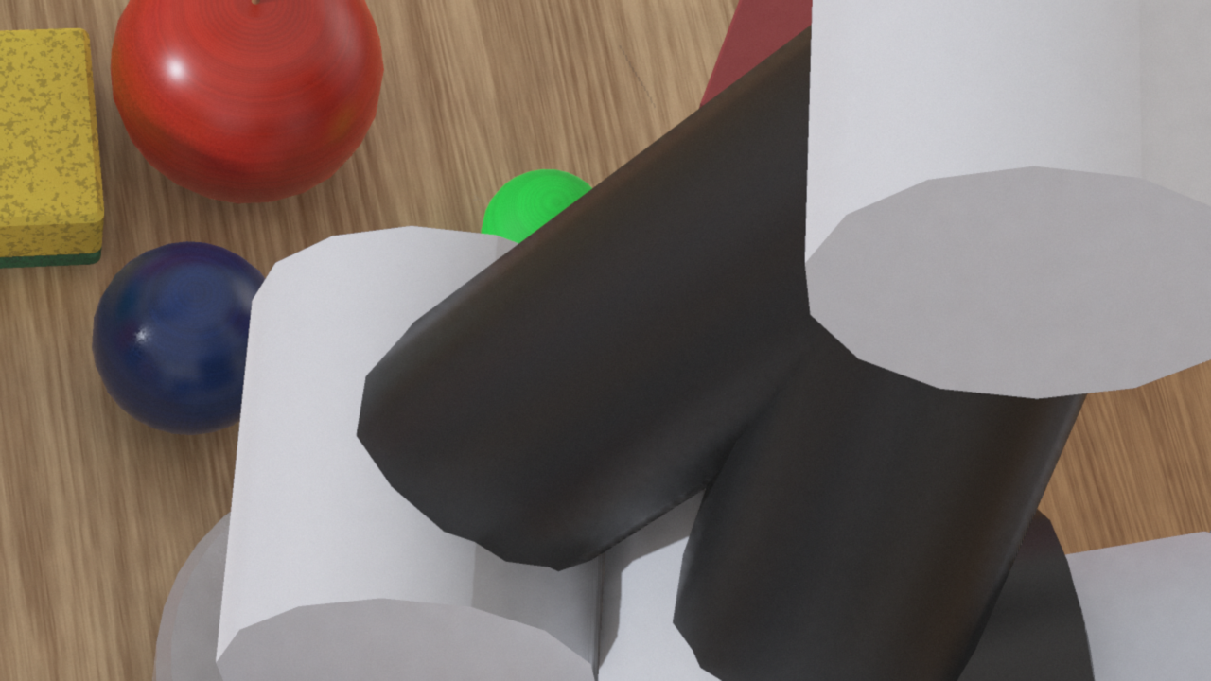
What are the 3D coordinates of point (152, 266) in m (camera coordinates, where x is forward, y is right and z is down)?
(1.229, -0.131, -0.021)

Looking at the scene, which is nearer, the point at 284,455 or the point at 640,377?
the point at 640,377

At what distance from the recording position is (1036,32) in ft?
2.836

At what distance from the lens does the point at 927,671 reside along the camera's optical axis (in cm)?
101.6

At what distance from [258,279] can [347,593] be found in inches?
8.40

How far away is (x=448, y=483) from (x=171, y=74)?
251mm

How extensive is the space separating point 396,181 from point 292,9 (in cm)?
8.4

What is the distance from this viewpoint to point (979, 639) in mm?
1039

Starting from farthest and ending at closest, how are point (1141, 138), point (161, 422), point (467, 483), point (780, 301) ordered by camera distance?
point (161, 422)
point (467, 483)
point (780, 301)
point (1141, 138)

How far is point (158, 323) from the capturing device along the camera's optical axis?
121.8cm

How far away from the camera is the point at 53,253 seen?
127.5 centimetres

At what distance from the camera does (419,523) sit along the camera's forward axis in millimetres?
1051

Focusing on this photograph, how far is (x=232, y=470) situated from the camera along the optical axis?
1259mm

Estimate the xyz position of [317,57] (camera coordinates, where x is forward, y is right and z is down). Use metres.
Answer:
(1.249, -0.085, -0.083)

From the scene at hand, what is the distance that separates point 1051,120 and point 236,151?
443mm

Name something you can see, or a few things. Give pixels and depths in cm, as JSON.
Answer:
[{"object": "ball", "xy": [177, 337], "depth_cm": 121.7}]

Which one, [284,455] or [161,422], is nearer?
[284,455]

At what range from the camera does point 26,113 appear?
1274mm
